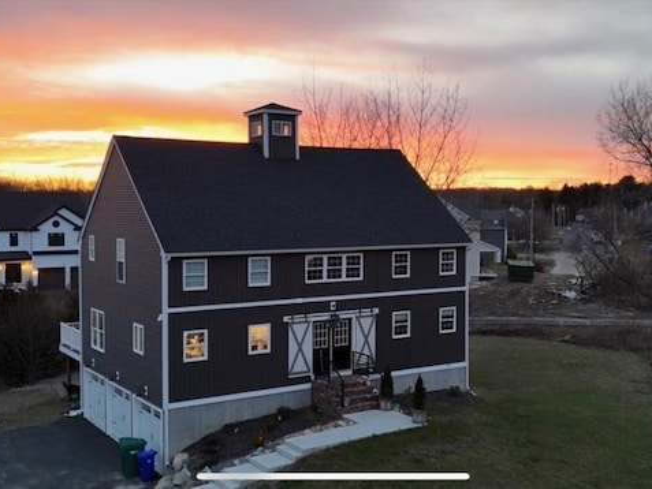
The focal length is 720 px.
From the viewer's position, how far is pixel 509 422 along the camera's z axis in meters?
22.3

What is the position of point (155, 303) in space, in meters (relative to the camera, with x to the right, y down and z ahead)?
(-4.98, 1.73, 21.08)

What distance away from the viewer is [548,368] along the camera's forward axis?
31164 mm

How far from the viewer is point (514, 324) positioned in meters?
42.1

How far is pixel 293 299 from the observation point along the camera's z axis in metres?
22.7

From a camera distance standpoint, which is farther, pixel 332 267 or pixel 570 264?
pixel 570 264

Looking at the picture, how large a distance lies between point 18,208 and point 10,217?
164cm

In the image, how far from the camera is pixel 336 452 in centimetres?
1904

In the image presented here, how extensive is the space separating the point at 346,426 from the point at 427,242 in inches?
291

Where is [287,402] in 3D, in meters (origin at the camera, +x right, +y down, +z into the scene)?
(-1.20, 4.97, 22.70)

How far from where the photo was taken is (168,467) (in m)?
20.5

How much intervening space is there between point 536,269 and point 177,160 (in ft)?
163

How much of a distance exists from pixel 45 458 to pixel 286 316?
836 centimetres

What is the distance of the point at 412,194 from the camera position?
27.3m

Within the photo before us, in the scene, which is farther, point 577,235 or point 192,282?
point 577,235

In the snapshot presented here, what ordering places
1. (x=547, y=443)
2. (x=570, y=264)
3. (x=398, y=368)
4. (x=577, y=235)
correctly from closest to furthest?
(x=547, y=443)
(x=398, y=368)
(x=577, y=235)
(x=570, y=264)

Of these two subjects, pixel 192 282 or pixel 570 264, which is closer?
pixel 192 282

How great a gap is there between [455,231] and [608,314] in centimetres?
2287

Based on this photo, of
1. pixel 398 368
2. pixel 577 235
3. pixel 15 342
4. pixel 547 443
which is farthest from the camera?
pixel 577 235

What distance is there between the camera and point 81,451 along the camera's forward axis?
74.0 feet

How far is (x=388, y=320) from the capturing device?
24569mm

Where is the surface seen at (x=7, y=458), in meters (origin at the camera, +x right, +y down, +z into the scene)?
(-9.57, 6.43, 21.79)

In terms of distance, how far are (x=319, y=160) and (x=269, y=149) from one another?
2024 millimetres
